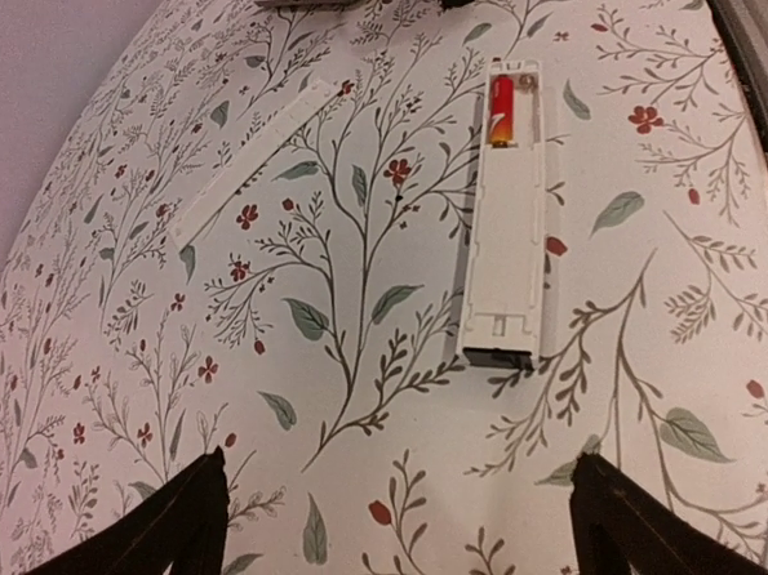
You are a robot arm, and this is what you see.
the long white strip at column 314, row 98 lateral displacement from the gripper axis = left: 0.06 meters
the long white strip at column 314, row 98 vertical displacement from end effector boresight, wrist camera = up: 0.07 meters
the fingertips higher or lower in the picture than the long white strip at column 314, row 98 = lower
